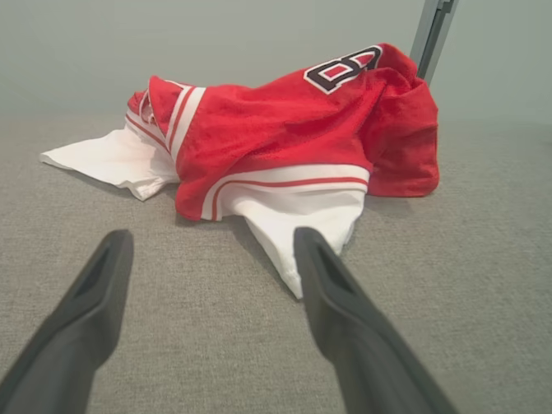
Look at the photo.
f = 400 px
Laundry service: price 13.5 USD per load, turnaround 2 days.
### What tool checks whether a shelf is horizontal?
A spirit level

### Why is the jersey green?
It isn't green; it's red and white.

### Depth-wise, pixel x=19, y=378 or pixel x=246, y=62: which comes first?
pixel x=19, y=378

### Guess how far the garment located at x=269, y=137 is from the lens. Answer in inches.
10.3

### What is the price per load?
The price is 13.5 USD per load.

### Q: distance between pixel x=246, y=62 and the garment located at x=269, y=137 in inches?
22.4

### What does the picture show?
A crumpled red and white jersey lies on a grey surface in front of a pale wall, with two dark gripper fingers in the foreground.

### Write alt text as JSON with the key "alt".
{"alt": "Red and white jersey crumpled on a grey surface, seen between two dark gripper fingers"}

